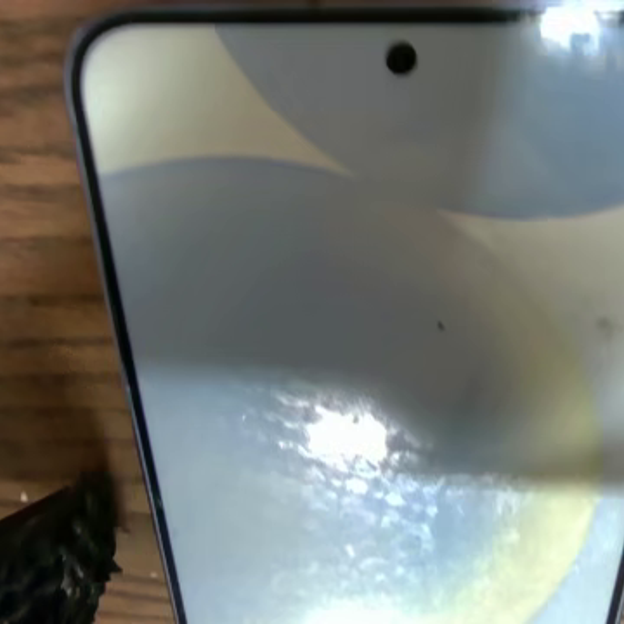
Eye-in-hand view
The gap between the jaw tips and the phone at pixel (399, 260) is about 4.5 cm.
